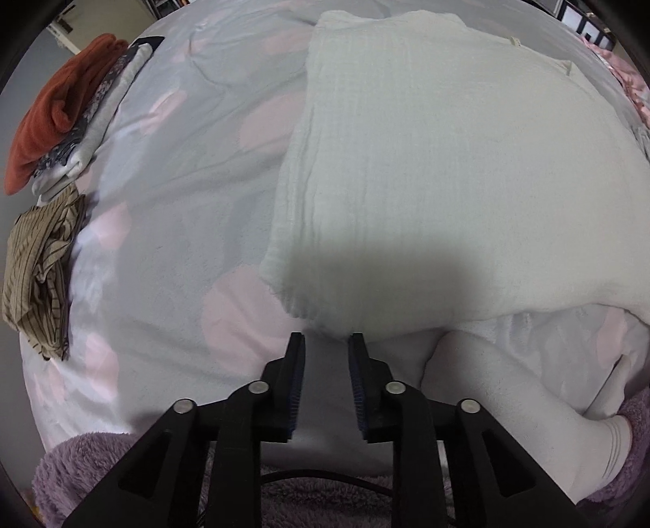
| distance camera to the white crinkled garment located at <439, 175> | 12.9 cm |
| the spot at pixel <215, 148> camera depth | 16.3 cm |
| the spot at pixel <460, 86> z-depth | 13.5 cm |
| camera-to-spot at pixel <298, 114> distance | 15.6 cm |
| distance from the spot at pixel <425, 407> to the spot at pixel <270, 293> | 10.0 cm |
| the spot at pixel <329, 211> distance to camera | 13.5 cm |
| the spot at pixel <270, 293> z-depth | 13.8 cm |
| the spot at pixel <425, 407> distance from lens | 6.5 cm |
